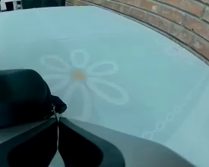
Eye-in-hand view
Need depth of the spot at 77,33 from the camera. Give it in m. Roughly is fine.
0.30 m

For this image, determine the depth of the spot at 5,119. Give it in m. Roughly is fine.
0.08 m

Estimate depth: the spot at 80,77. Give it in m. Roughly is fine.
0.18 m

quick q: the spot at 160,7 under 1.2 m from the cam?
yes

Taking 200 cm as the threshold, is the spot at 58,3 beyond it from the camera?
no

